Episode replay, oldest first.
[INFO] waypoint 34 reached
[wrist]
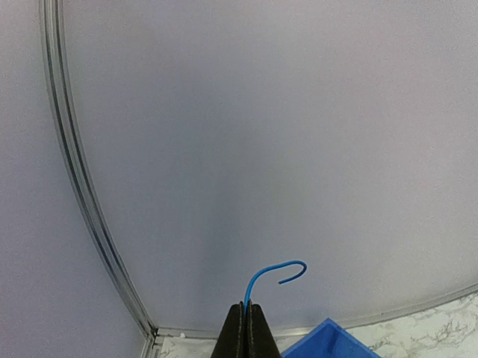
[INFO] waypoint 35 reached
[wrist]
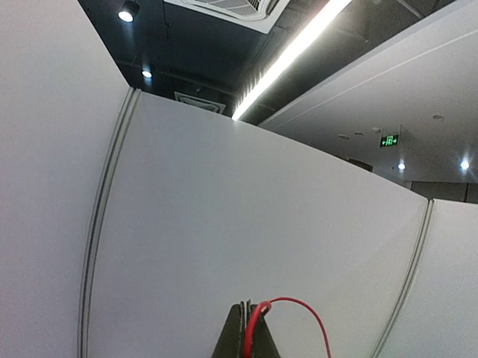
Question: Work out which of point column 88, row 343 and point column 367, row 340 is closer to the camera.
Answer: point column 88, row 343

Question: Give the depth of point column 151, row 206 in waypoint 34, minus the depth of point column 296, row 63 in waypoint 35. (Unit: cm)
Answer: -235.2 centimetres

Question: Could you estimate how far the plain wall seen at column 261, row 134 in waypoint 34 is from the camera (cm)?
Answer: around 37.4 centimetres

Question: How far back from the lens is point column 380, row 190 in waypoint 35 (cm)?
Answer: around 83.8 centimetres

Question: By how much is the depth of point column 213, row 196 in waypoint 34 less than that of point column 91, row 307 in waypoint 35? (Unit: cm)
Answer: 20.6 centimetres

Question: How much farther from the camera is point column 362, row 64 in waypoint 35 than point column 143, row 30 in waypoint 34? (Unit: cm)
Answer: 148.1 centimetres

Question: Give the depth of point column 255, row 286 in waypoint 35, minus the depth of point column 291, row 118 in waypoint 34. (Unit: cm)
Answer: 37.8 centimetres

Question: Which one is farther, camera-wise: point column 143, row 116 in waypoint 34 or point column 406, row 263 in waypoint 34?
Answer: point column 406, row 263 in waypoint 34

